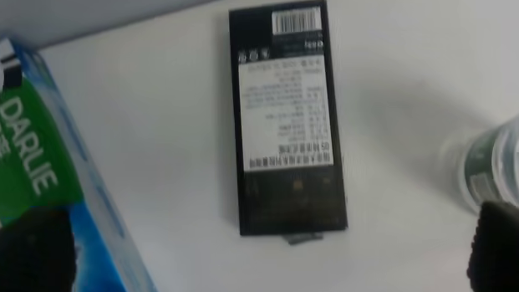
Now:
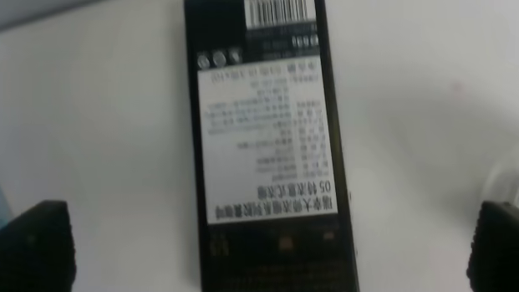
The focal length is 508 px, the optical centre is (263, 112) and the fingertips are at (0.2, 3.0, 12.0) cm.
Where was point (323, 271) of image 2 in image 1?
[322, 204]
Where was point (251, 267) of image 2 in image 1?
[274, 201]
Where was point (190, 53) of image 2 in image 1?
[232, 52]
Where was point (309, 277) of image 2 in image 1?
[313, 208]
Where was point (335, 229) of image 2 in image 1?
[331, 176]
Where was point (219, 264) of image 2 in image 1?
[251, 199]
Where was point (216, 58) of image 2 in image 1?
[251, 55]
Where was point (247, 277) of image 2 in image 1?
[271, 208]
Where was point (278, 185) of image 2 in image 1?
[293, 144]
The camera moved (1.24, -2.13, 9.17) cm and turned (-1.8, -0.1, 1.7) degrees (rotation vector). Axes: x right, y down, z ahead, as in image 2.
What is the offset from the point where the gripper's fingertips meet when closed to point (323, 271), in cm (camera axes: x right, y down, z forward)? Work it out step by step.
Same point in image 1: (322, 204)
Lens distortion: small
With the camera's turn undone = (322, 204) rotated by (1.8, 0.1, -1.7) degrees = (325, 186)
Disparity in y = 186 − 271 = -85 px
Pixels from centre = 186 − 112 = 74 px
Depth = (focal length × move down − pixels from centre × move ahead) ÷ disparity = (508 × (-2.13) − 74 × 9.17) ÷ (-85) = (-1082.04 − 678.58) ÷ (-85) = -1760.62 ÷ (-85) = 20.7 cm
Right of the camera = (x − centre x) × depth ÷ focal length = (323 − 263) × 20.7 ÷ 508 = 2.4 cm
Down from the camera = (y − centre y) × depth ÷ focal length = (271 − 112) × 20.7 ÷ 508 = 6.5 cm
From the fingertips = (right, down, depth) − fingertips = (2.4, 6.5, 20.7) − (0.2, 3.0, 12.0) = (2.2, 3.5, 8.7) cm
Would the fingertips close on that exact spot? no
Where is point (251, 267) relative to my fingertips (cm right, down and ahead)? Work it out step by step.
Same point in image 1: (274, 201)
Lens distortion: small
With the camera's turn undone = (274, 201) rotated by (1.8, 0.1, -1.7) degrees = (277, 184)
Disparity in y = 184 − 267 = -83 px
Pixels from centre = 184 − 112 = 72 px
Depth = (focal length × move down − pixels from centre × move ahead) ÷ disparity = (508 × (-2.13) − 72 × 9.17) ÷ (-83) = (-1082.04 − 660.24) ÷ (-83) = -1742.28 ÷ (-83) = 21.0 cm
Right of the camera = (x − centre x) × depth ÷ focal length = (251 − 263) × 21.0 ÷ 508 = -0.5 cm
Down from the camera = (y − centre y) × depth ÷ focal length = (267 − 112) × 21.0 ÷ 508 = 6.4 cm
From the fingertips = (right, down, depth) − fingertips = (-0.5, 6.4, 21.0) − (0.2, 3.0, 12.0) = (-0.7, 3.4, 9.0) cm
Would the fingertips close on that exact spot? no
